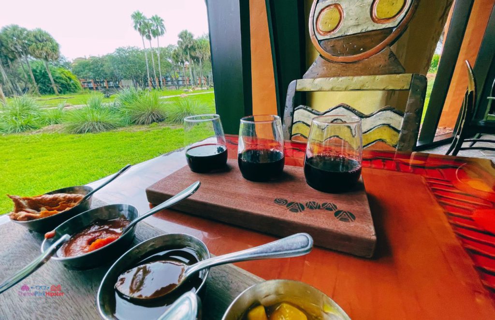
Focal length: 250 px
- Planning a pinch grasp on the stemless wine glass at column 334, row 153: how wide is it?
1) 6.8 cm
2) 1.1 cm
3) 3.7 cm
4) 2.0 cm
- 1) 6.8 cm
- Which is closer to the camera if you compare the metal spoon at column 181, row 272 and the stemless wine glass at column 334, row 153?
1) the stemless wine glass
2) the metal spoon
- 2) the metal spoon
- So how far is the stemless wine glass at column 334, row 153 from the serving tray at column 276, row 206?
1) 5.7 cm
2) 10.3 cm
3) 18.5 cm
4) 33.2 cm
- 2) 10.3 cm
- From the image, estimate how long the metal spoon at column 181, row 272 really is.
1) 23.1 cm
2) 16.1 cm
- 2) 16.1 cm
